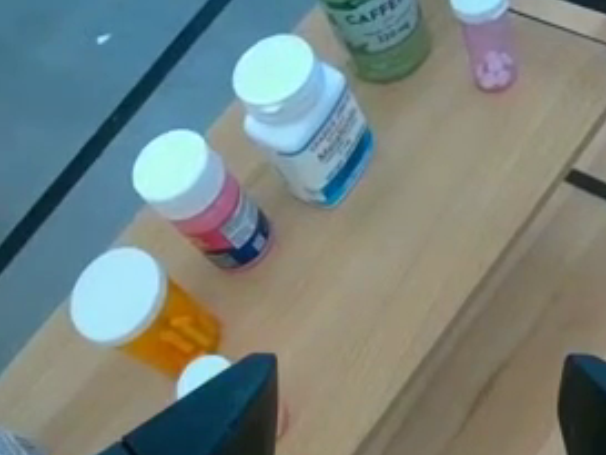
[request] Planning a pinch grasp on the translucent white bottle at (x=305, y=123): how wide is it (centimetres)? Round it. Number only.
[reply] 5
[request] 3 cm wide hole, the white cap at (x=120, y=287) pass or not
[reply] no
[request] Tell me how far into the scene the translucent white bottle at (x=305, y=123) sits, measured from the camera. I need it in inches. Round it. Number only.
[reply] 13
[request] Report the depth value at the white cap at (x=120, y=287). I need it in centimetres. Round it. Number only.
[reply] 32
